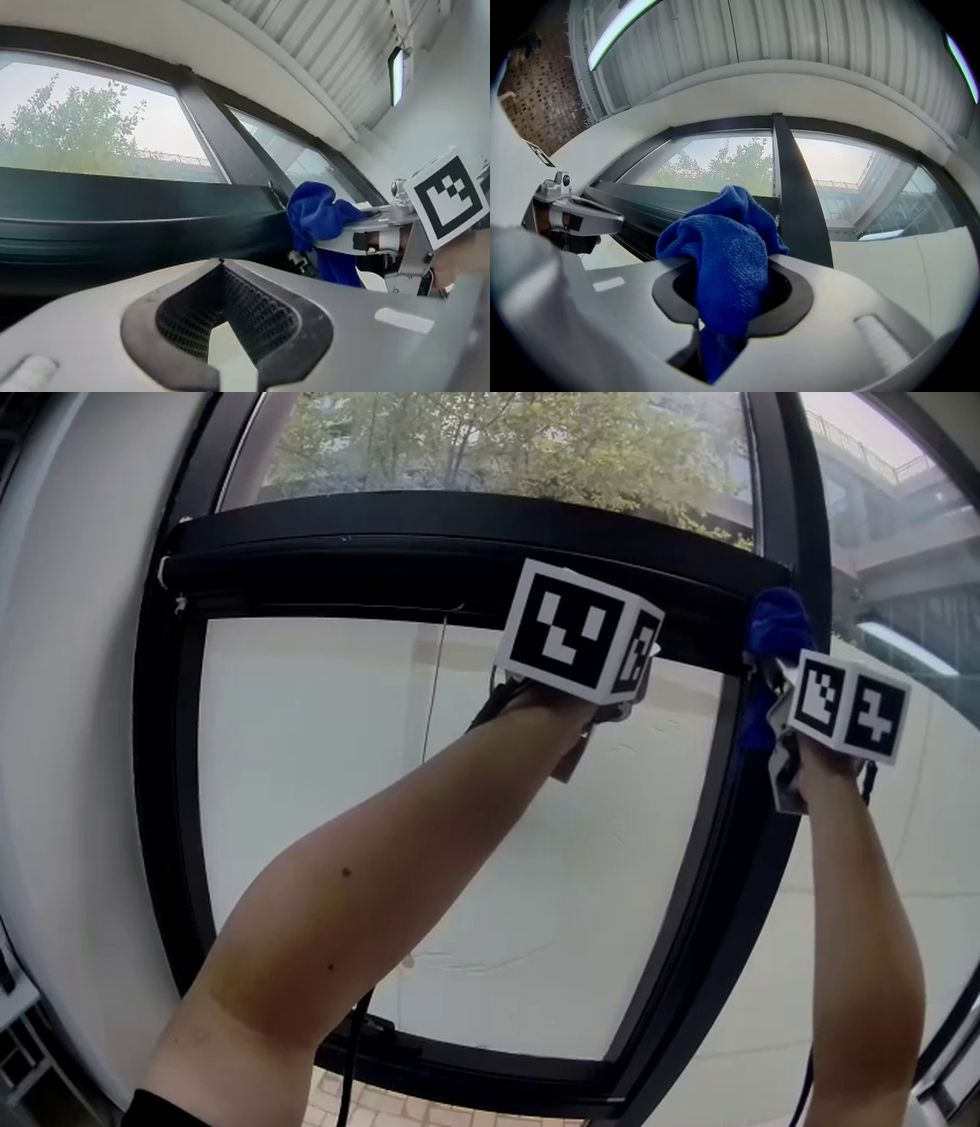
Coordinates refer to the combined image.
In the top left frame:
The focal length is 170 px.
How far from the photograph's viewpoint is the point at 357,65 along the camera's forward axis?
5.022 feet

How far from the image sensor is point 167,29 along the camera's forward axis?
1.666ft

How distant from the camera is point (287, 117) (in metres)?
1.37

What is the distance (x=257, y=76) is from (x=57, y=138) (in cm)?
104.0

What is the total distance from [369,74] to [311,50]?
48.26 inches

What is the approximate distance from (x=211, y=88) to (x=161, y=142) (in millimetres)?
565

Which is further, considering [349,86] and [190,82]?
[349,86]

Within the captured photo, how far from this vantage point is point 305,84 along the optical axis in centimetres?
120.6

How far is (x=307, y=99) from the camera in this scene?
1.31 metres

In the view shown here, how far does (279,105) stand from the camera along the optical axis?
121.1cm

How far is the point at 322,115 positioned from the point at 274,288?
187.0 centimetres

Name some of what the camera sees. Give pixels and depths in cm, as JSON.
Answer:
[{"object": "cloth", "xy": [322, 216], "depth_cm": 18.7}]

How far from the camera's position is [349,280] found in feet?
0.66

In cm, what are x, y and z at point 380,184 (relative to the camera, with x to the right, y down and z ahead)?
(194.9, -12.0, 225.2)

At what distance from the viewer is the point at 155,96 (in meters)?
0.58

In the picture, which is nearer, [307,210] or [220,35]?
[307,210]

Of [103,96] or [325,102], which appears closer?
[103,96]

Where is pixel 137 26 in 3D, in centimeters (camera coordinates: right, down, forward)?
(-41.4, -69.0, 43.3)
